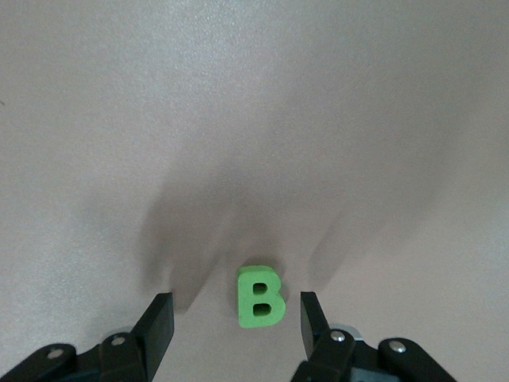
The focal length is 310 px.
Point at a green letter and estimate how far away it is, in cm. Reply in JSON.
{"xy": [262, 305], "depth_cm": 16.3}
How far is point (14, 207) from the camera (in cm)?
14.2
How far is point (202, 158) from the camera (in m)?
0.15
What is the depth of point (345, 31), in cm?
15.1
